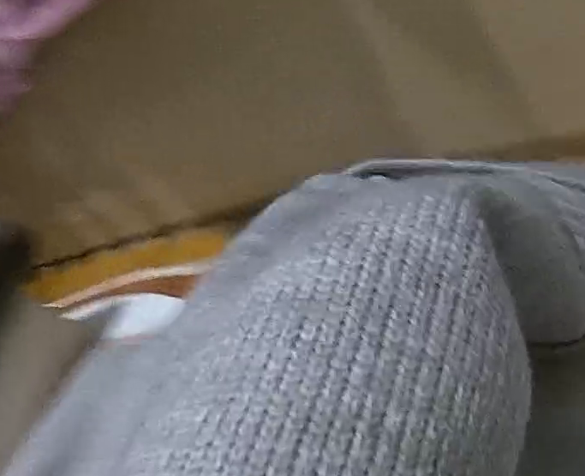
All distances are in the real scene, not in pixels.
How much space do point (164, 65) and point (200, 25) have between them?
48 millimetres

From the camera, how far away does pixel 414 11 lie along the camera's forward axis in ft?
0.975

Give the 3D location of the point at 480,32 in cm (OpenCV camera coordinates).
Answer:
(8.8, -10.1, 28.9)

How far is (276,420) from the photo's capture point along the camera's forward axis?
0.080 metres

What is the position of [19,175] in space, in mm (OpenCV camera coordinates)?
(-241, -65, 544)

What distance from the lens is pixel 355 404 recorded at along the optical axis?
82mm

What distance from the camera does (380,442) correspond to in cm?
7.9

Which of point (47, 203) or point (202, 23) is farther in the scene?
point (47, 203)

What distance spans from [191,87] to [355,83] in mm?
112

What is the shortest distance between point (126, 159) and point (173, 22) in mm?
140

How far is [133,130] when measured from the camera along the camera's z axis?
1.488 feet

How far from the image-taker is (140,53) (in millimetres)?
398

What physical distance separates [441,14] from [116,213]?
0.329 metres

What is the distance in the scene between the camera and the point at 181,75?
0.399 m

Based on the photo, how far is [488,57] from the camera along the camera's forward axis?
296mm

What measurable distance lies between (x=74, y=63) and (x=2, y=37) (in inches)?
2.34

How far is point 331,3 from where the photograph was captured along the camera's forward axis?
315 millimetres

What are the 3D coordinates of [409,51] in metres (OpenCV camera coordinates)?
(0.059, -0.097, 0.316)

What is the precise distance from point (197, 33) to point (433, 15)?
0.143m
